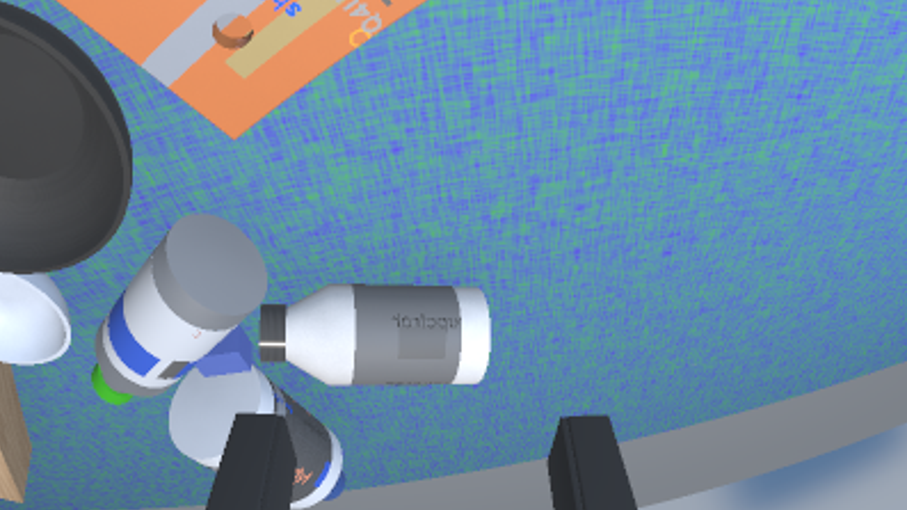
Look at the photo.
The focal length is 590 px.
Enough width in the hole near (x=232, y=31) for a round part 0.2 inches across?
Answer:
Yep
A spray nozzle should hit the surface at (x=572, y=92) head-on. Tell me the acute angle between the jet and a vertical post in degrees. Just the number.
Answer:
0
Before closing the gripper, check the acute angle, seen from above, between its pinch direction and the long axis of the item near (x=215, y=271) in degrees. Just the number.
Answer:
45
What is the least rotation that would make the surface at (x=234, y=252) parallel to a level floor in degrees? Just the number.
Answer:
90
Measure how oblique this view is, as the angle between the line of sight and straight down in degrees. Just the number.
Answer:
50
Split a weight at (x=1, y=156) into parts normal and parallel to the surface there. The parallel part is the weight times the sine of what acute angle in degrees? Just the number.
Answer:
0
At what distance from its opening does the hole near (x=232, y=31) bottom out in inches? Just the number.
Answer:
0.2
